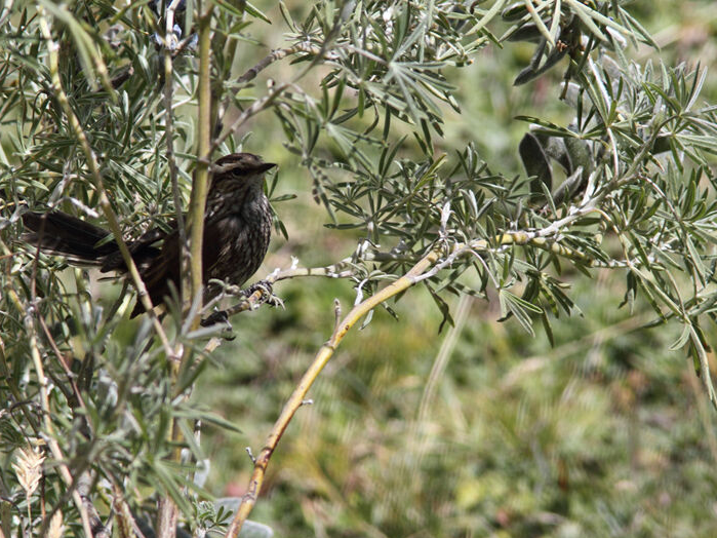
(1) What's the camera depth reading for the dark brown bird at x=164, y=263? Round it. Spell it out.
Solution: seventy-nine centimetres
